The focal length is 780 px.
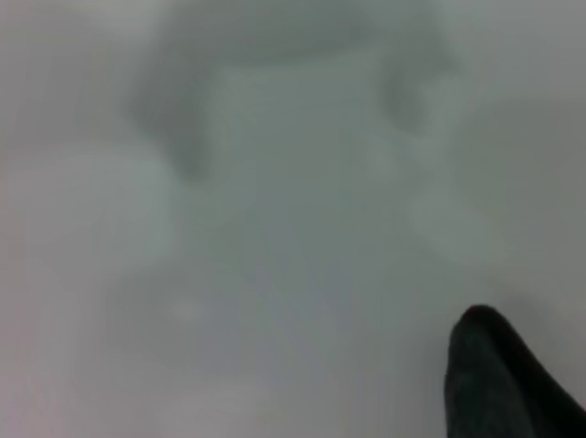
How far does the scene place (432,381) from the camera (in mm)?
224

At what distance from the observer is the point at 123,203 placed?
0.25 meters

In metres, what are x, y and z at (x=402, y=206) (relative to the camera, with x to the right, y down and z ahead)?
(0.035, -0.004, 0.250)

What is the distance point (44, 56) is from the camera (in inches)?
10.77

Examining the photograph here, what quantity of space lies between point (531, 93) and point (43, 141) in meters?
0.17

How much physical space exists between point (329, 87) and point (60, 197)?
0.313 feet

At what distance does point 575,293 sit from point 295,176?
9.5 cm

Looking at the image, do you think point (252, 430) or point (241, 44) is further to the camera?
point (241, 44)

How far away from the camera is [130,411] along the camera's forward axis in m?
0.22

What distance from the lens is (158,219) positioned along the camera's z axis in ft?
0.80

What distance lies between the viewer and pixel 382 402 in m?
0.22

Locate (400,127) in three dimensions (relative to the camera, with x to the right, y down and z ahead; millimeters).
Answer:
(37, -31, 264)

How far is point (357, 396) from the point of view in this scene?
22.1 centimetres

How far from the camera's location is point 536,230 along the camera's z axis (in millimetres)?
247

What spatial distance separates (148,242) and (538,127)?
0.14 meters

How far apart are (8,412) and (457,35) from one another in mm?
192

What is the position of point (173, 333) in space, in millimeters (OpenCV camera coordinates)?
(-34, 33, 228)

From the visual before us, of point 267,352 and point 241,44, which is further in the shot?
point 241,44

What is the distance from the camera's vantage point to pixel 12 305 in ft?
0.76

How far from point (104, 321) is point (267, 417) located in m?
0.05

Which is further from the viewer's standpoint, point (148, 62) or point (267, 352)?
point (148, 62)
